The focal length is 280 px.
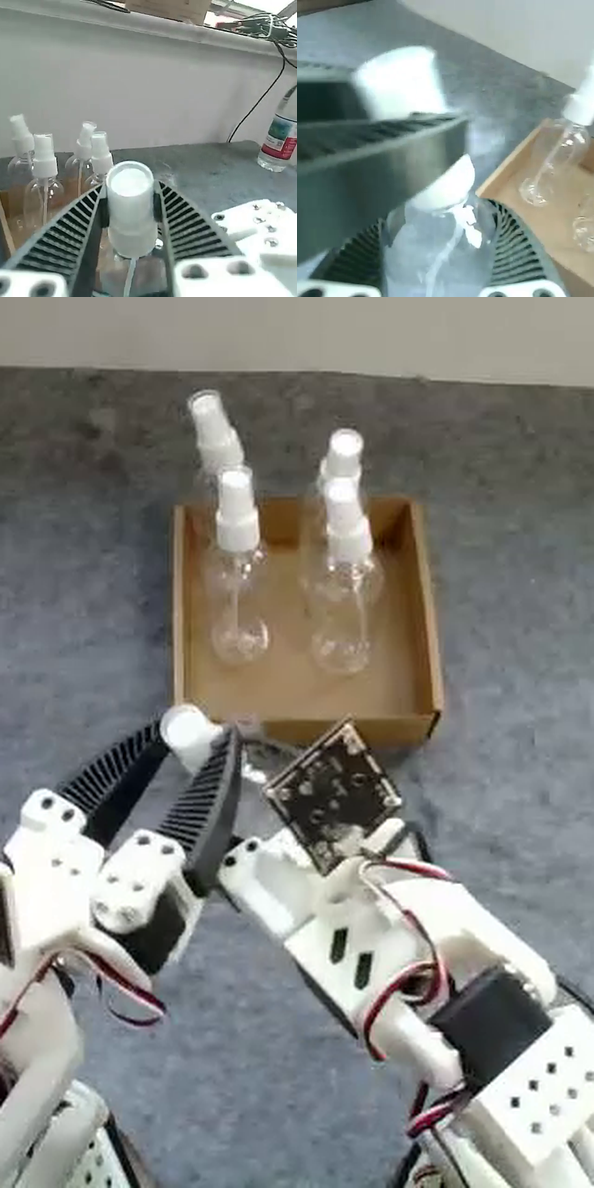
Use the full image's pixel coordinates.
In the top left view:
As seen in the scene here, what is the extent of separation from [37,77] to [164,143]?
13.53 inches

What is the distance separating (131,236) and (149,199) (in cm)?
2.1

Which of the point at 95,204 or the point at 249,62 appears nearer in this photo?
the point at 95,204

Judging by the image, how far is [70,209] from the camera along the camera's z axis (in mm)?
111

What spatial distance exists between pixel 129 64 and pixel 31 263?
1.717 feet

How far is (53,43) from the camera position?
18.78 inches

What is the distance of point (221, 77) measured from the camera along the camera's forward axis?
2.295ft

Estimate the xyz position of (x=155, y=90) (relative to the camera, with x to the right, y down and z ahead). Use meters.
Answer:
(0.016, -0.130, 0.623)

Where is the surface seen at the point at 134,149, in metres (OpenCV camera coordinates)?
(-0.034, 0.002, 0.652)

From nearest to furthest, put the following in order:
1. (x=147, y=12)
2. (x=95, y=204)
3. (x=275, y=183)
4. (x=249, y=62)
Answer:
(x=95, y=204) → (x=147, y=12) → (x=275, y=183) → (x=249, y=62)

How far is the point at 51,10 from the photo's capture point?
40.8 cm

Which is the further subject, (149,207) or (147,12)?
(147,12)

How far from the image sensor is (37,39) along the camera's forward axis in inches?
18.19

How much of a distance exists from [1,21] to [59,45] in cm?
9.7

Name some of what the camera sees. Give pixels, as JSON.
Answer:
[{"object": "clear bottle", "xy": [130, 275]}]

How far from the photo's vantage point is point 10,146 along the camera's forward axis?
20.41 inches

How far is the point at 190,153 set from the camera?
2.237ft

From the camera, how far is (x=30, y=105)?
1.653ft
